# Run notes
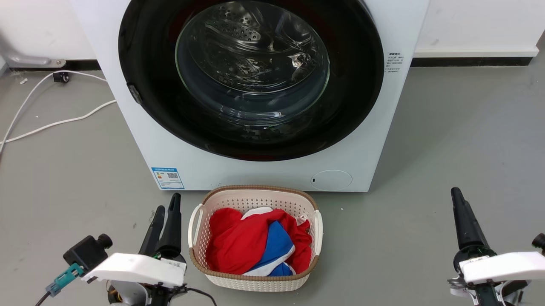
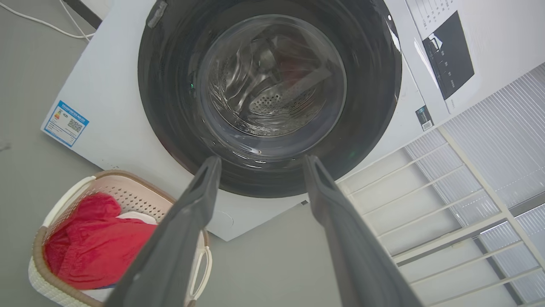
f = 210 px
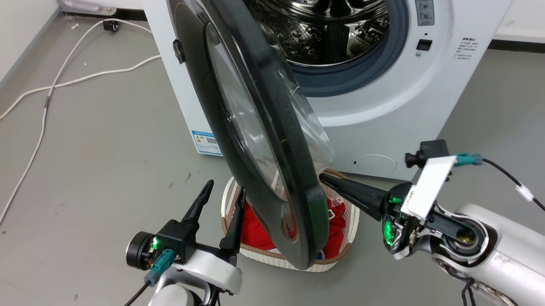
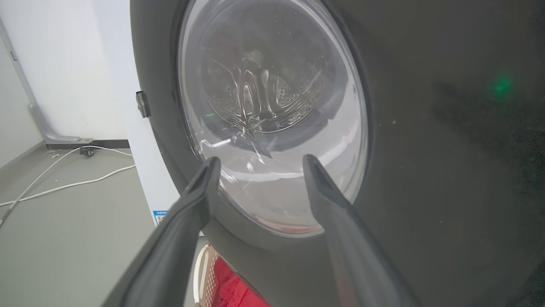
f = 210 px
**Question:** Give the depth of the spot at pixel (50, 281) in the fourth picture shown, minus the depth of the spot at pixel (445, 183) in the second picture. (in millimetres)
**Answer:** -1232 millimetres

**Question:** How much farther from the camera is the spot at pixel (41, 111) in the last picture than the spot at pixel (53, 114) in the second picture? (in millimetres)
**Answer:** 473 millimetres

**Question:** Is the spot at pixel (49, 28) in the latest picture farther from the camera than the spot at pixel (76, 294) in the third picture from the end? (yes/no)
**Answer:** yes

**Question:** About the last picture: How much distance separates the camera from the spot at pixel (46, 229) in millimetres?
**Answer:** 645 millimetres

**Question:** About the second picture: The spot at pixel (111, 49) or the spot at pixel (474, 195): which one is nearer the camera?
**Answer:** the spot at pixel (111, 49)

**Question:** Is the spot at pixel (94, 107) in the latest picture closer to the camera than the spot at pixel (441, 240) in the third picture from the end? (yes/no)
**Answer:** yes

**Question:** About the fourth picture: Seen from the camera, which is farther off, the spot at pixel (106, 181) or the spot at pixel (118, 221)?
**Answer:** the spot at pixel (106, 181)

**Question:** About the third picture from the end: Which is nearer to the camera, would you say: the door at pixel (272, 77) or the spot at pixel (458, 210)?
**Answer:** the door at pixel (272, 77)

